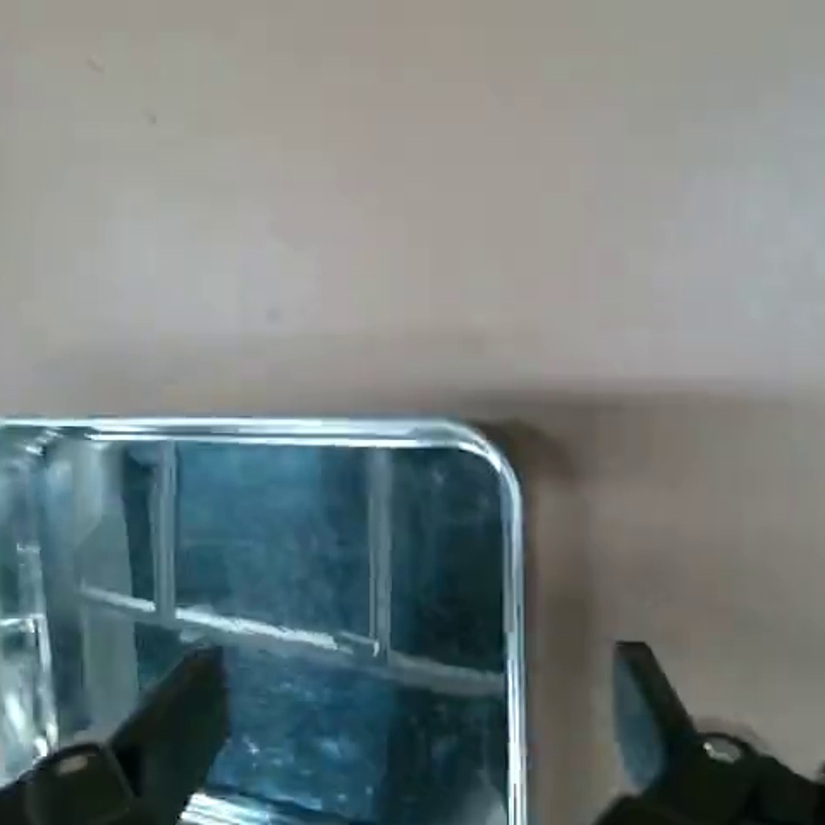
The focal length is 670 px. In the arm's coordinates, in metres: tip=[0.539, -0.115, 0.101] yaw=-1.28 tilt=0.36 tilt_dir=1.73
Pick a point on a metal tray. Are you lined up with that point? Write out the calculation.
Metal tray: pixel (346, 554)
Going straight down, the gripper lands at: (526, 548)
Offset right in the image ≈ -0.075 m
Offset up in the image ≈ -0.009 m
Image right, in the arm's axes = (cos(yaw), sin(yaw)) = (cos(-1.28), sin(-1.28)) = (0.287, -0.958)
Image up, in the arm's axes = (-sin(yaw), cos(yaw)) = (0.958, 0.287)
Move = offset right × image right + offset up × image up = -0.075 × (0.287, -0.958) + (-0.009) × (0.958, 0.287) = (-0.030, 0.069) m
New position = tip + move = (0.539, -0.115) + (-0.030, 0.069) = (0.509, -0.046) m
Length of the move = √((-0.030)² + 0.069²) = 0.075 m
Lined up (within 0.02 m)? 0.075 ≥ 0.02, so no
